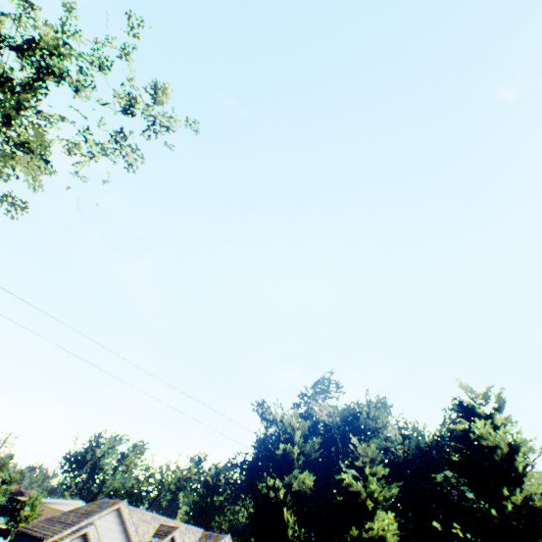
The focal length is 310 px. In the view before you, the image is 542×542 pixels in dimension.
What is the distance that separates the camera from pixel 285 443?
14.4 meters

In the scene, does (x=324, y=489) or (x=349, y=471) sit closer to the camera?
(x=349, y=471)

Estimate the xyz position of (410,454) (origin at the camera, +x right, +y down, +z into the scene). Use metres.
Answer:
(6.83, 8.94, 14.48)

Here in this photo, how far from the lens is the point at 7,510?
62.7 m

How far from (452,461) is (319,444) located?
648 cm

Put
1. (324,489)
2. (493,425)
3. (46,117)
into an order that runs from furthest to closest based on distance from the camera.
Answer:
(324,489) > (46,117) > (493,425)

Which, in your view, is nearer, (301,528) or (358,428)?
(301,528)

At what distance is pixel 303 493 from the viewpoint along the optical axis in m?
12.8

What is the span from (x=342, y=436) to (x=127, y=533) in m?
31.3

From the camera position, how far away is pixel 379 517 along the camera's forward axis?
1063 cm

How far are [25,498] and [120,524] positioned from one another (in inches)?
1792

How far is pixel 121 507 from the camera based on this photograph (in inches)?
1297

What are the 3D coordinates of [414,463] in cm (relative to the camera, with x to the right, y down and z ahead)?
(647, 864, 1333)

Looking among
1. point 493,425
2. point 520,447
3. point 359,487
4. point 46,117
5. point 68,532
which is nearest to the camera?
point 520,447

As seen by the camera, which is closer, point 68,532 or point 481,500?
point 481,500

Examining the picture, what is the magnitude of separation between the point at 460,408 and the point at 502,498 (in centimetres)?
274

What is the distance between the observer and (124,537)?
32.1m

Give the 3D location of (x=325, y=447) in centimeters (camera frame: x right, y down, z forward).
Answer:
(301, 944, 1614)

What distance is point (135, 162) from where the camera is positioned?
14.5 m

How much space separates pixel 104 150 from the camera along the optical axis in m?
13.6

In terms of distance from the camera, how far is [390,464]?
14724 millimetres

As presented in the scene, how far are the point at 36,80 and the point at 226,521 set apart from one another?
88.8m

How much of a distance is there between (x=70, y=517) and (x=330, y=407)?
3295 centimetres
